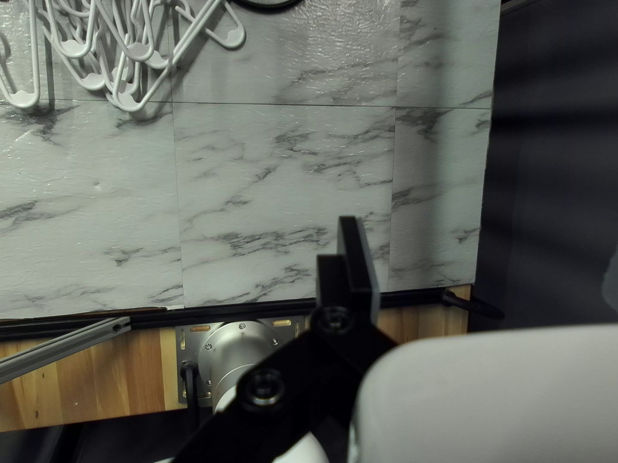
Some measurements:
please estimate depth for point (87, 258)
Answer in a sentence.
From the lens, point (87, 258) is about 59.1 centimetres away.
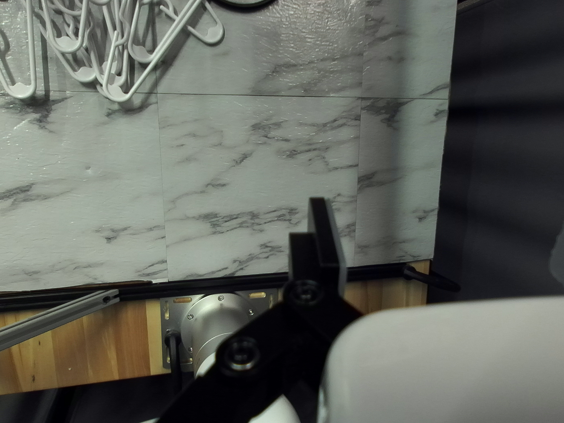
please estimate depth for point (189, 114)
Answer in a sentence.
From the lens, point (189, 114) is about 59.7 centimetres away.
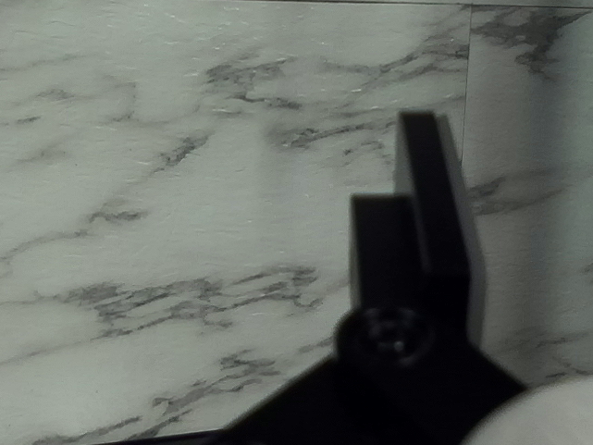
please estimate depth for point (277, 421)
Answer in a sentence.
From the lens, point (277, 421) is about 10.1 centimetres away.
